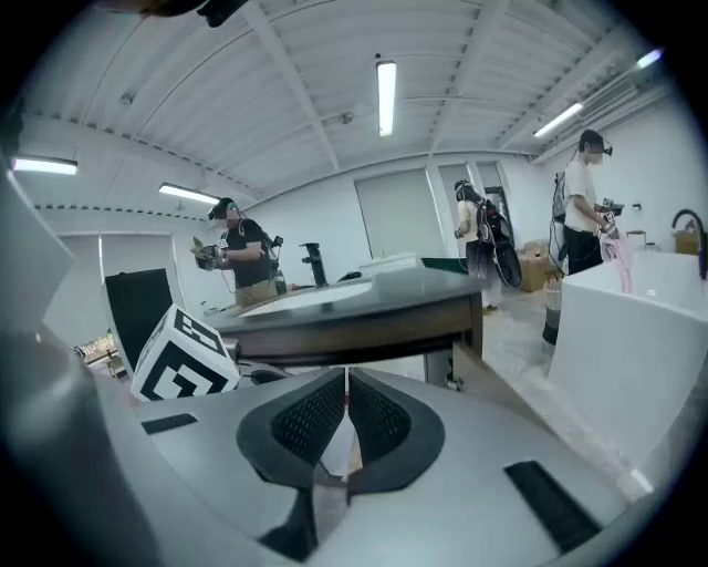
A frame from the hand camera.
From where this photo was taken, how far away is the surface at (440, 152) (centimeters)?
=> 259.9
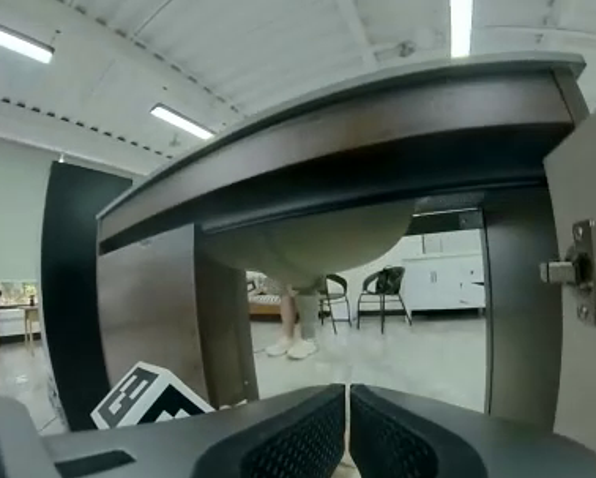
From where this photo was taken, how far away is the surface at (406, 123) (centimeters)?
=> 15.2
